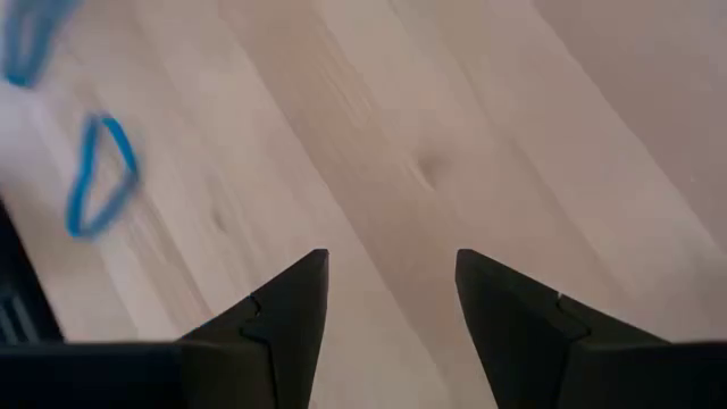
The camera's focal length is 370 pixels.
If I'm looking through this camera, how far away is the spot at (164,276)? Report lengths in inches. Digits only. 8.5
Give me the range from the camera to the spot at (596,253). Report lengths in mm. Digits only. 176
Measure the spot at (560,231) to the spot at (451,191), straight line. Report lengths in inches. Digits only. 2.2
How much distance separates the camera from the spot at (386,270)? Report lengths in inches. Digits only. 7.6
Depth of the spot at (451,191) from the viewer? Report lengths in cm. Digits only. 19.0
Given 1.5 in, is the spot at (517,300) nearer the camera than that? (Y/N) N
